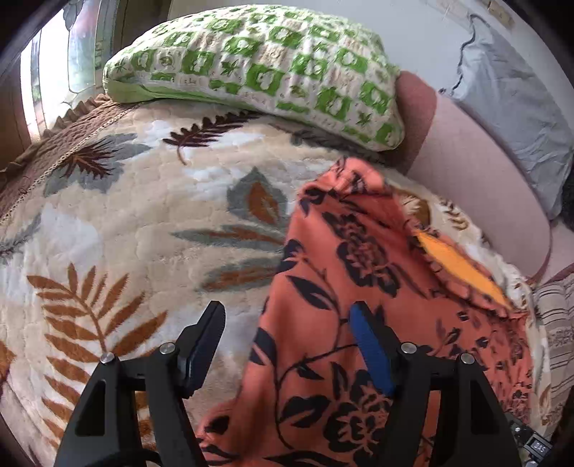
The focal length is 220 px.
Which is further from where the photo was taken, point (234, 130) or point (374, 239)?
point (234, 130)

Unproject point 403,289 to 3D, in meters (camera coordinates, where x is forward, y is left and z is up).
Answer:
(0.154, -0.092, -0.033)

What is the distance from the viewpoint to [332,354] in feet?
0.33

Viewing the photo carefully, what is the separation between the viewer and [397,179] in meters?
0.33

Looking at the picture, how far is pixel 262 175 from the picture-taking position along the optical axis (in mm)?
210

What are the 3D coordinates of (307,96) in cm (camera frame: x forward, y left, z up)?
(22.9, -2.6, 18.8)

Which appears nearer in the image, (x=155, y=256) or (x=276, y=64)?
(x=155, y=256)

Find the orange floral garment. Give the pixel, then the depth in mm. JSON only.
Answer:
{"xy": [359, 287], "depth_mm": 132}

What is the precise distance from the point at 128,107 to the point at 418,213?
18.88 inches

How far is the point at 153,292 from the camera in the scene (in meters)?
0.12

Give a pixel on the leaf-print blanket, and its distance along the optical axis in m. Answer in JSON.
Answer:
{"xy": [126, 216], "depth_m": 0.144}

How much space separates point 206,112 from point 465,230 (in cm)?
49.4

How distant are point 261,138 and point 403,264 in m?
0.21

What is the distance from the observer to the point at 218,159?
20.9 centimetres

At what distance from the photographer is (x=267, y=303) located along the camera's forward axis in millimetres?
106

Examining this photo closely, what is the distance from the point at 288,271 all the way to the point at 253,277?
0.04m

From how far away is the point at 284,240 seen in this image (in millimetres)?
178

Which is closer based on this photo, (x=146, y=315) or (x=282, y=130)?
(x=146, y=315)

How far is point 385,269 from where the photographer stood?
156 millimetres
